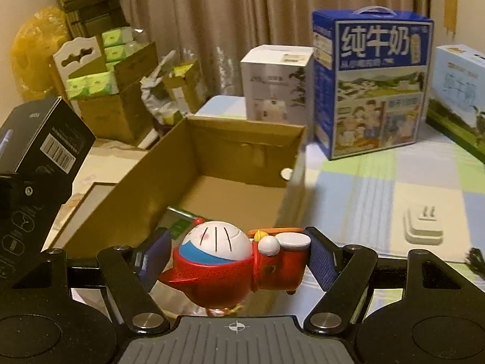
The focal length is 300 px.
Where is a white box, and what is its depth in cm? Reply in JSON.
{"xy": [276, 86], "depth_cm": 57.0}
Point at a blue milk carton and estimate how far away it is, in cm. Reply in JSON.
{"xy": [371, 86], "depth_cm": 49.4}
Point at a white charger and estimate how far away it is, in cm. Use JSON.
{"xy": [422, 224], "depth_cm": 38.1}
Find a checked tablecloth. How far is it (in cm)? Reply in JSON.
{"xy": [371, 200], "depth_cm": 47.6}
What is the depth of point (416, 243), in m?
0.385
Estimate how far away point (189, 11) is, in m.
1.514
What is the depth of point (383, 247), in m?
0.396
